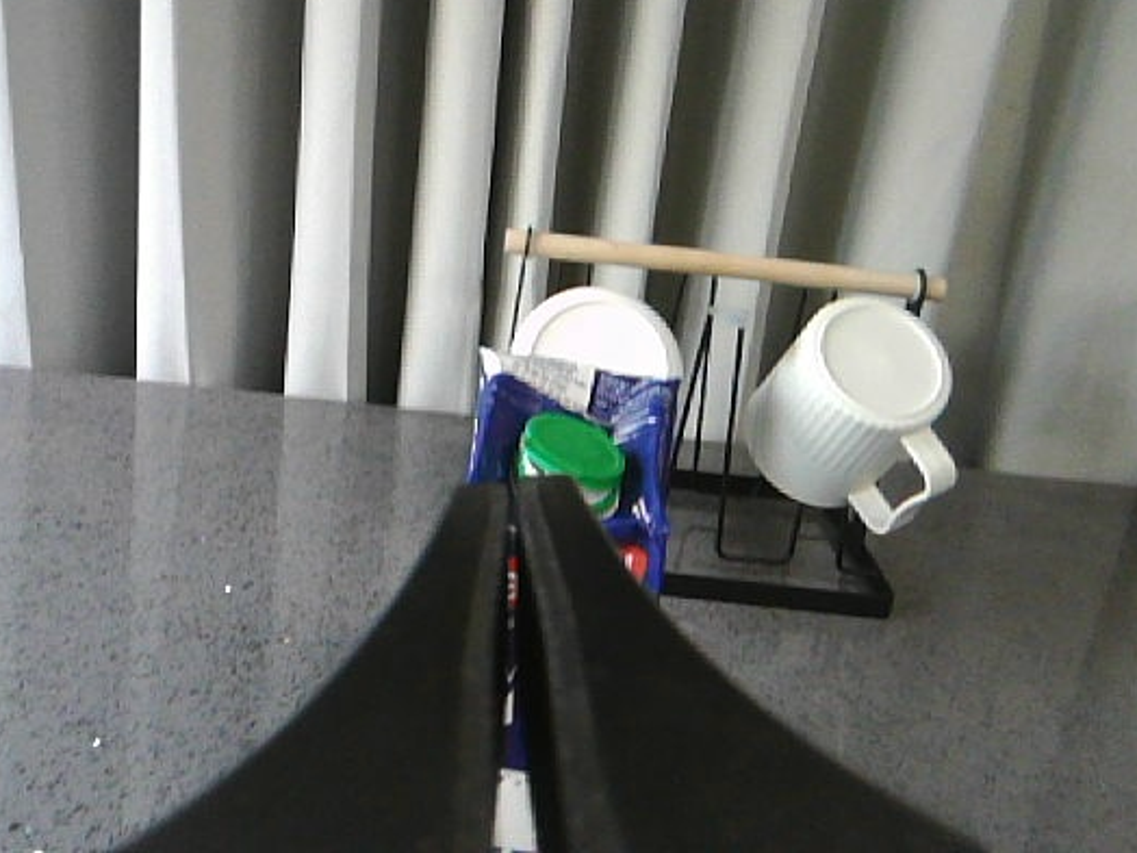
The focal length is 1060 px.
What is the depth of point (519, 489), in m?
0.11
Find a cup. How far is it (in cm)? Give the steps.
Position in the image: (851, 398)
Edge pixels: (784, 354), (952, 484)
Size in the image = √((952 − 784)² + (484 − 354)²) = 212 px
True size ≈ 10.2 cm
Distance = focal length × true size ÷ size in the image = 1060 × 10.2 ÷ 212 = 51.0 cm
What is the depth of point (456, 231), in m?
0.72
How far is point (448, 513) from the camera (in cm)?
10.4
